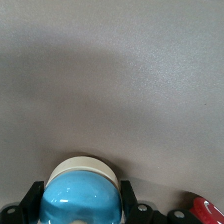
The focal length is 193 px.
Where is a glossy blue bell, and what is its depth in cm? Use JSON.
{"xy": [81, 200], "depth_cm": 12.2}
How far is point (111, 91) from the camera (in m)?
0.140
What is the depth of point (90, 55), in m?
0.134
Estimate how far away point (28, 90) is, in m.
0.141
